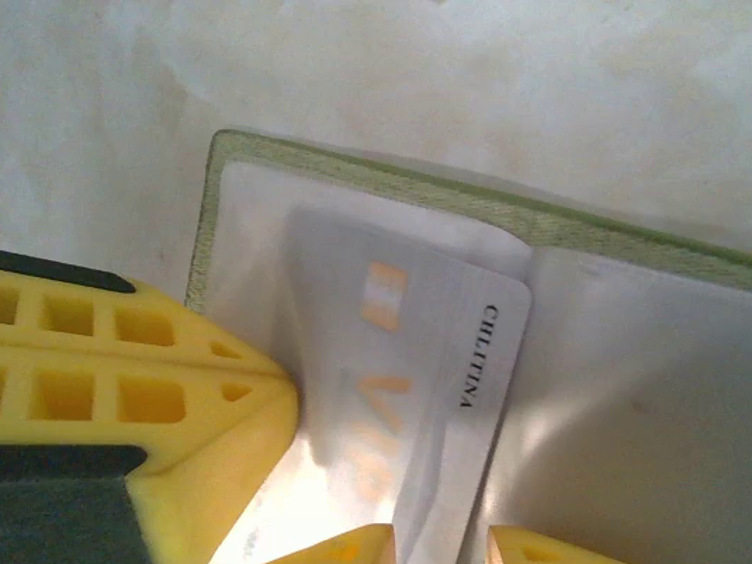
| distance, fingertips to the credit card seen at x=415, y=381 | 3 cm |
